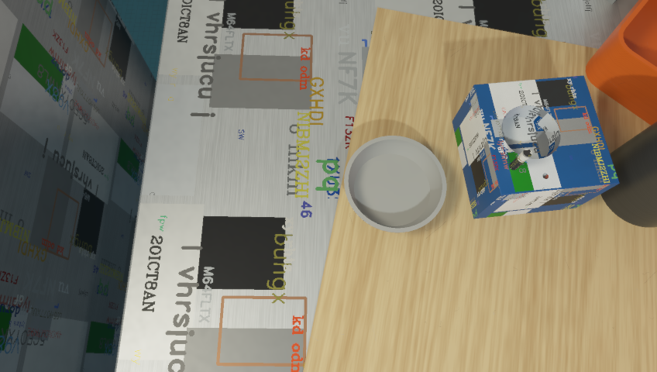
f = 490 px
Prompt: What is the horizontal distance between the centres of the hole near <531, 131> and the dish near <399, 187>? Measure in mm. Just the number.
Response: 109

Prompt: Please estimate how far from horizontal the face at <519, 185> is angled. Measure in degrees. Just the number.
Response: 0

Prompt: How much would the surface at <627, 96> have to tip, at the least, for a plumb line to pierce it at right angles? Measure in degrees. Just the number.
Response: 90

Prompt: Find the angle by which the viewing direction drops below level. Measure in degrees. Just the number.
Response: 70

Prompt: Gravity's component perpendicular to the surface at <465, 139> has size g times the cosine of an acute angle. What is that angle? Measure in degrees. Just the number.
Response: 90

